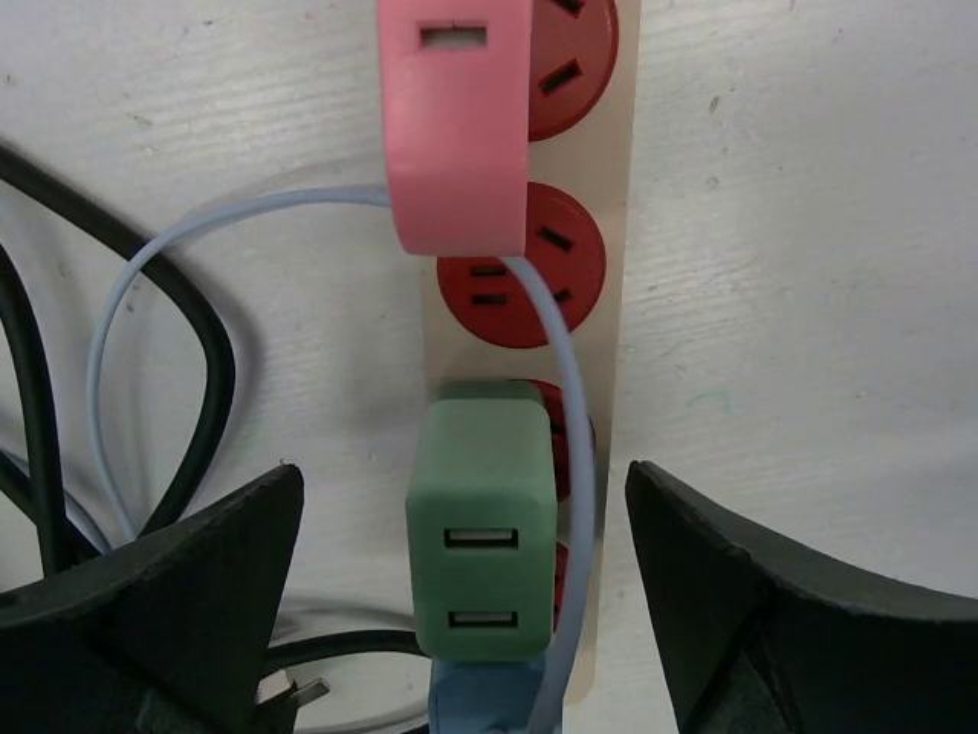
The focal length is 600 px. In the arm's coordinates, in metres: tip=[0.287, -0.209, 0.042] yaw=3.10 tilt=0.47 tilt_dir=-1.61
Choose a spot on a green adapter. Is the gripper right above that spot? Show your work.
Green adapter: at (483, 493)
Going straight down, the gripper lands at: (466, 470)
Error right in the image ≈ 0.005 m
Error up in the image ≈ 0.022 m, ignoring height (the point only appears below the landing spot because of the viewpoint)
Image right, in the arm's axes = (cos(yaw), sin(yaw)) = (cos(3.10), sin(3.10)) = (-0.999, 0.042)
Image up, in the arm's axes = (-sin(yaw), cos(yaw)) = (-0.042, -0.999)
Move = error right * image right + error up * image up = 0.005 * (-0.999, 0.042) + 0.022 * (-0.042, -0.999) = (-0.006, -0.022) m
Goal = tip + move = (0.287, -0.209) + (-0.006, -0.022) = (0.281, -0.231) m
Distance to move = sqrt((-0.006)^2 + (-0.022)^2) = 0.023 m
Lined up (within 0.02 m)? 0.023 >= 0.02, so no
